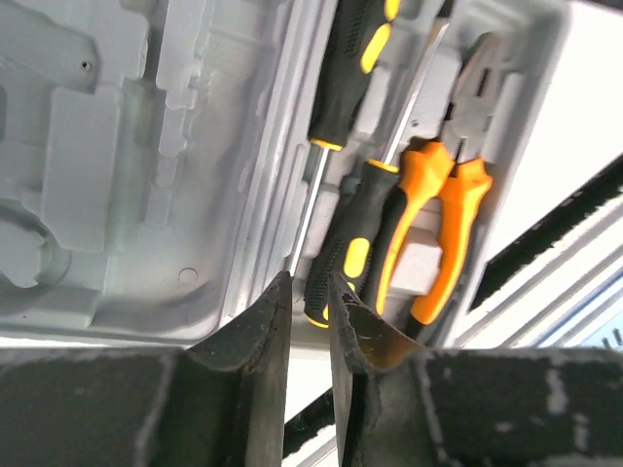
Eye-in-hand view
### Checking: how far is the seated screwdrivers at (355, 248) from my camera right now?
The seated screwdrivers at (355, 248) sits about 177 mm away.

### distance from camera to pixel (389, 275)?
Around 193 mm.

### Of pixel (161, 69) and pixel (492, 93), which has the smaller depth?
The closer one is pixel (161, 69).

